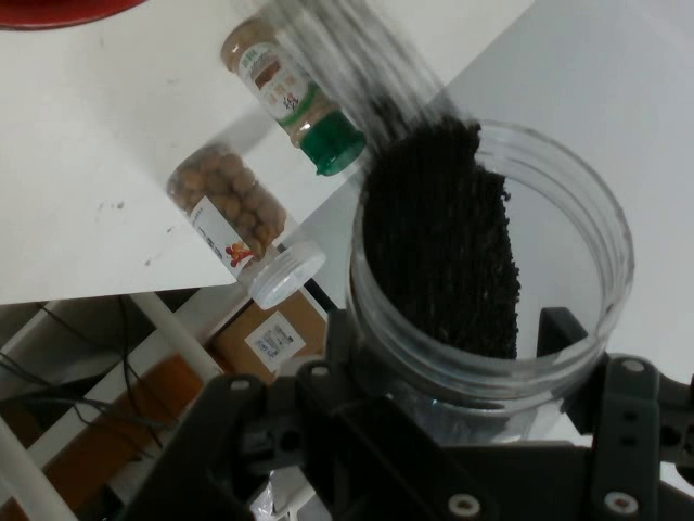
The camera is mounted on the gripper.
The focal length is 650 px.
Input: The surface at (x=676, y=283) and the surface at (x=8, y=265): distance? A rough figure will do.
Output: roughly 0.84 metres
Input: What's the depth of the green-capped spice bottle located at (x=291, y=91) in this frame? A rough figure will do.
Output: roughly 0.39 metres
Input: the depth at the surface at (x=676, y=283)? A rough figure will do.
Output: roughly 0.93 metres
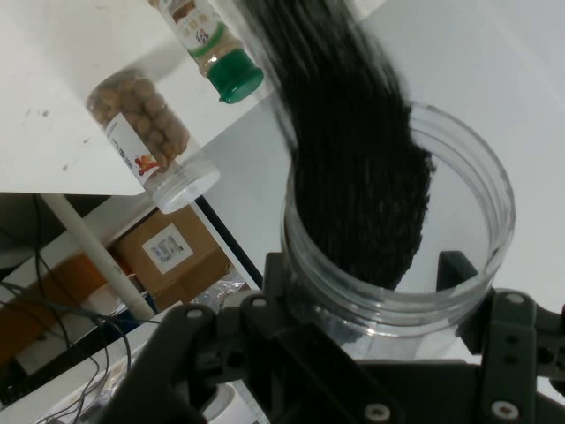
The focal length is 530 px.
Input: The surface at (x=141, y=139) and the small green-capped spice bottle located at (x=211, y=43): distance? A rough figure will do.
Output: roughly 0.13 metres
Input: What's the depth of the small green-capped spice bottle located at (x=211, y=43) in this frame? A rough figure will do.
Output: roughly 0.38 metres
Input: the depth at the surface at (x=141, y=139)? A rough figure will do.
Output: roughly 0.46 metres
